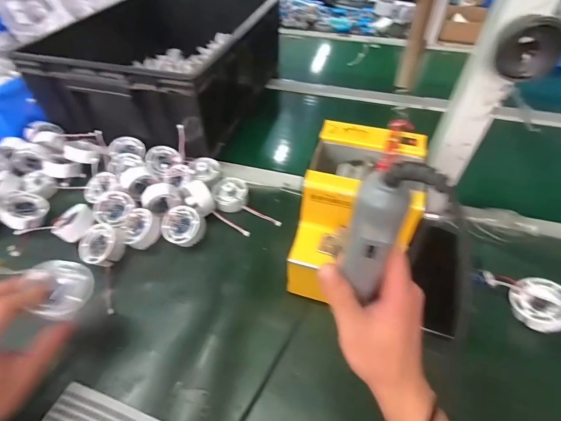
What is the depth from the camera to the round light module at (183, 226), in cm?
46.5
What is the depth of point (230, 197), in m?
0.499
